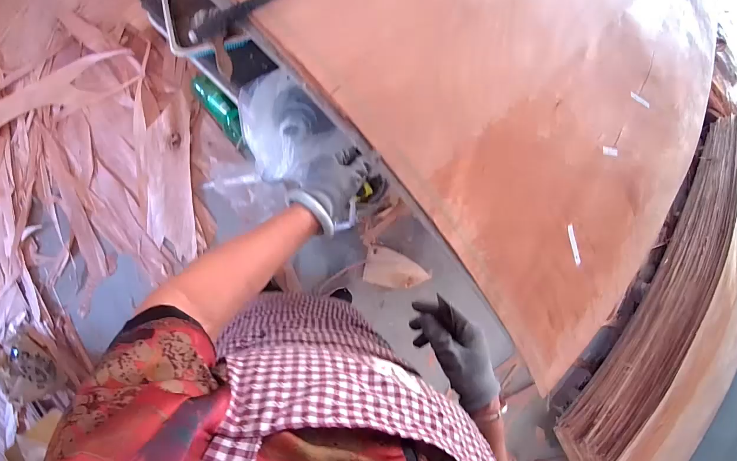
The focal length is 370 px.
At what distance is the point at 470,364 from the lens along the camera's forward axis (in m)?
0.37

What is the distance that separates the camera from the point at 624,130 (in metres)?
0.61

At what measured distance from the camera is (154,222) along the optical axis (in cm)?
112.1

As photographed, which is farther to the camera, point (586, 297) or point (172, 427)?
point (586, 297)

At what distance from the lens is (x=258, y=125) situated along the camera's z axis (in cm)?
57.7

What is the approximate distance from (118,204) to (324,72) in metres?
1.06

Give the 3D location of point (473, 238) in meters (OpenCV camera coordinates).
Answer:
(0.152, 0.011, 0.509)

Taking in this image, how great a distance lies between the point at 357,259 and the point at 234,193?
0.73 m

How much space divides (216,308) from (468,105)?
431 mm

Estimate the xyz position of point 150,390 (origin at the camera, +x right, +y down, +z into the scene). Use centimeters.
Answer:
(-10.9, 8.4, 14.9)

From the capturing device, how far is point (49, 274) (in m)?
1.03

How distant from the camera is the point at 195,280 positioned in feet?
0.94

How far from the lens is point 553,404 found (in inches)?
61.63

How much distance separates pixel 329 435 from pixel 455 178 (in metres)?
0.39

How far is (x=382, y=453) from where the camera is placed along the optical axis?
0.20 m

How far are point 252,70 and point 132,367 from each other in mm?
548

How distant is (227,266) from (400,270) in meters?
1.06

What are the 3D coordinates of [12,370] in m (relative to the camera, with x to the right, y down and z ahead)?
(-1.399, 0.582, 0.842)

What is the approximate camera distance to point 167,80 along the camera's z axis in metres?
1.07

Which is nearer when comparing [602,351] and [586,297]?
[586,297]

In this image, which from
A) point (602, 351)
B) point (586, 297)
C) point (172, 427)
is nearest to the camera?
point (172, 427)

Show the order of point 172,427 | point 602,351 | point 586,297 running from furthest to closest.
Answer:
point 602,351, point 586,297, point 172,427
